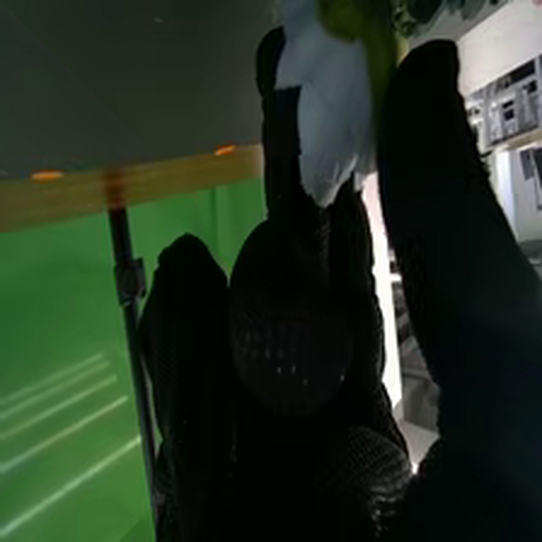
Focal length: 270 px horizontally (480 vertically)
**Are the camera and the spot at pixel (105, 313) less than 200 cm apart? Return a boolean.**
True

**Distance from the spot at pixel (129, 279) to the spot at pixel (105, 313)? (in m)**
0.884 m.

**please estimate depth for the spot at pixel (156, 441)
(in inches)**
14.8 in.

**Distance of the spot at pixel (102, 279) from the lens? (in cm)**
109.4 cm.

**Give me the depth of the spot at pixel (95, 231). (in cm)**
108.5 cm.

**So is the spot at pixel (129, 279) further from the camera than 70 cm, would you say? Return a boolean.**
False

